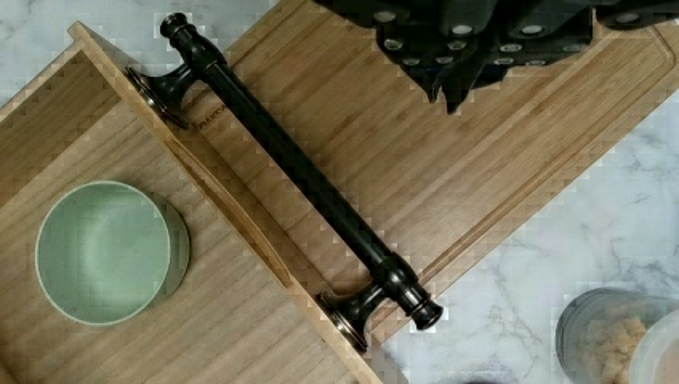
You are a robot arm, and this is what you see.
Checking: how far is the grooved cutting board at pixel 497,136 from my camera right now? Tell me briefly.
The camera is 441 millimeters from the grooved cutting board at pixel 497,136.
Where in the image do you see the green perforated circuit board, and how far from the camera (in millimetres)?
I can't answer that: there isn't a green perforated circuit board in the photo.
